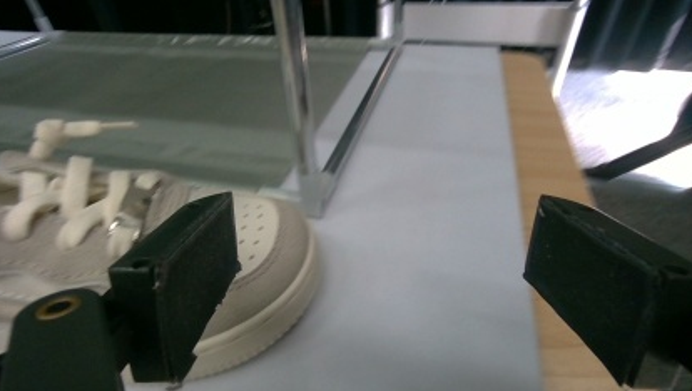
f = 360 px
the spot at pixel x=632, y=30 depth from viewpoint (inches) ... 63.2
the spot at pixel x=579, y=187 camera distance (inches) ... 7.9
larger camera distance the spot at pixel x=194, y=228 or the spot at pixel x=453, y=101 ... spot at pixel x=453, y=101
